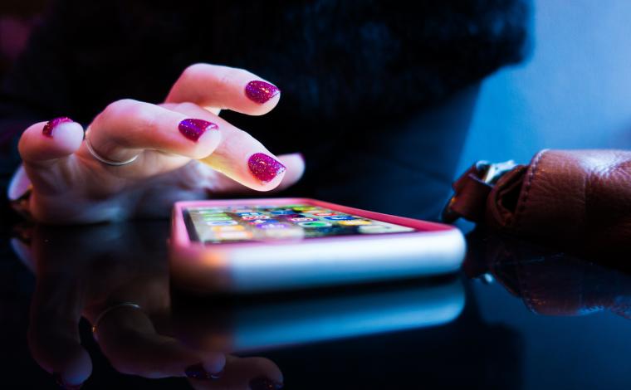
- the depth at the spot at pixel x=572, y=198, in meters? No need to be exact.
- 0.23 metres.
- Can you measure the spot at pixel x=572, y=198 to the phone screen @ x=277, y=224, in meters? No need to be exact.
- 0.12 metres.
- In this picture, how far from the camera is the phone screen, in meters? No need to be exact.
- 0.22 metres.
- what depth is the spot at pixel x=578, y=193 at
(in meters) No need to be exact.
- 0.23 metres.
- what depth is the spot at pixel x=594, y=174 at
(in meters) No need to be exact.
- 0.22 metres.
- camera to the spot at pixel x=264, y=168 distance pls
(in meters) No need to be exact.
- 0.24 metres.
